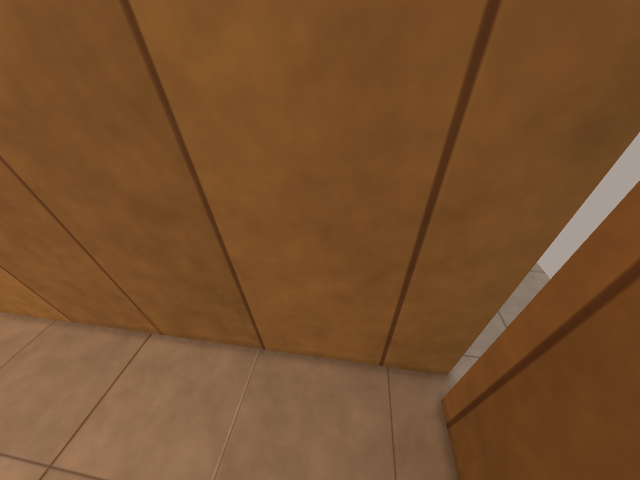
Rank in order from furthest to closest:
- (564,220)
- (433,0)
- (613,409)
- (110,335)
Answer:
1. (110,335)
2. (564,220)
3. (613,409)
4. (433,0)

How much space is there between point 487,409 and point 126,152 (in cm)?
113.4

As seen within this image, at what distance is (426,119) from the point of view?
1.315 feet

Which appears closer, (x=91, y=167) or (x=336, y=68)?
(x=336, y=68)

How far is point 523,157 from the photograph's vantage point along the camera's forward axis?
415 mm

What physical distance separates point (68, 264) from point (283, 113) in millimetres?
1069

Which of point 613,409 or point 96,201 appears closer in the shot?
point 613,409

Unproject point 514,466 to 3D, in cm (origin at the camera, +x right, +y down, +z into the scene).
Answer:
(43.9, 51.1, 51.3)

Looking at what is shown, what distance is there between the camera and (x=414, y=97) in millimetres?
383

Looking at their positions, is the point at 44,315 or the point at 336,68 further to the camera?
the point at 44,315

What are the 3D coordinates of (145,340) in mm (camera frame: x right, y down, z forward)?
(-889, 512, 1157)

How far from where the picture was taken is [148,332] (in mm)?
1183

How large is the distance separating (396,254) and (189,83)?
1.911ft

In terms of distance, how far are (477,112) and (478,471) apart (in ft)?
3.033

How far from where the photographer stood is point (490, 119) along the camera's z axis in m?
0.387

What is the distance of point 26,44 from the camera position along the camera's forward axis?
422mm

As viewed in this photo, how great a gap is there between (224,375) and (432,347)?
0.889 meters

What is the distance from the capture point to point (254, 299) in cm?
84.0

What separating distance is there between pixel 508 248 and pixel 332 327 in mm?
614

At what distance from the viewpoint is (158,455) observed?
0.816 meters

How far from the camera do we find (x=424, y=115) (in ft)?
1.304

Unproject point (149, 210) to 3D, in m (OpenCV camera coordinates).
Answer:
(-0.479, -0.083, 0.639)

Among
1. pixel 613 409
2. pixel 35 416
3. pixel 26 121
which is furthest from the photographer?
pixel 35 416
